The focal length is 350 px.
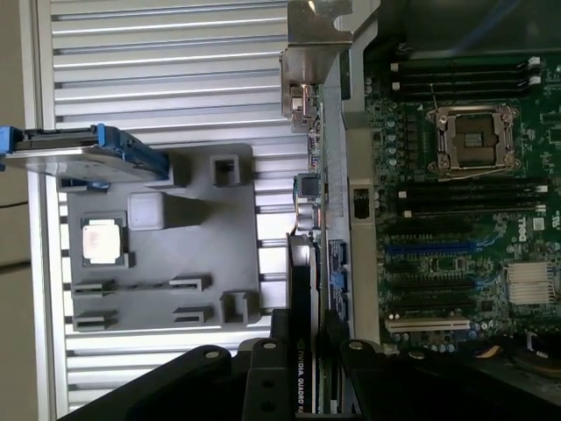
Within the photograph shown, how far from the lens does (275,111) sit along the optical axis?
0.400 m

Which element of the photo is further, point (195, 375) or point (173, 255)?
point (173, 255)

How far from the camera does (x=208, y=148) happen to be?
0.398 meters

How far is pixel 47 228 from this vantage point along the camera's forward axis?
0.406m

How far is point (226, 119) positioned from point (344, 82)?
0.632 ft

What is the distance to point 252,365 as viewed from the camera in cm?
10.1

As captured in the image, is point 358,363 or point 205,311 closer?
point 358,363

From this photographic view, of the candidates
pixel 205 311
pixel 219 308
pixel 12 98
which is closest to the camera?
pixel 219 308

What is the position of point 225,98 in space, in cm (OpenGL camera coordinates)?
(-6.4, 13.4, -40.3)

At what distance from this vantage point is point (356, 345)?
0.395 ft

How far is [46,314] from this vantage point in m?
0.407

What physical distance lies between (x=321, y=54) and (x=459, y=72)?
12.22 inches

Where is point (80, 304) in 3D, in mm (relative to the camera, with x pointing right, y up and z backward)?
(-234, -105, -399)

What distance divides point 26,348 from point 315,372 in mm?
1469

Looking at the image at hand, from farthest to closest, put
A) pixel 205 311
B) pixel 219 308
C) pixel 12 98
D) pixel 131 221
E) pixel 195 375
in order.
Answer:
pixel 12 98
pixel 205 311
pixel 219 308
pixel 131 221
pixel 195 375

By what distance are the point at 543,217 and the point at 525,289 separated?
8.2cm

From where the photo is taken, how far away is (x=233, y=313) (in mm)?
375

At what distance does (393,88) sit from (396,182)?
9.9 centimetres

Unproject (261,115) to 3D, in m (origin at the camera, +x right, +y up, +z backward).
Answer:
(-0.022, 0.114, -0.401)

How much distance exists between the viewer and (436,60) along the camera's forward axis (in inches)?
14.80

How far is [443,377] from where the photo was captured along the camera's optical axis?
0.094m

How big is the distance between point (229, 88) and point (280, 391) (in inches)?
14.75
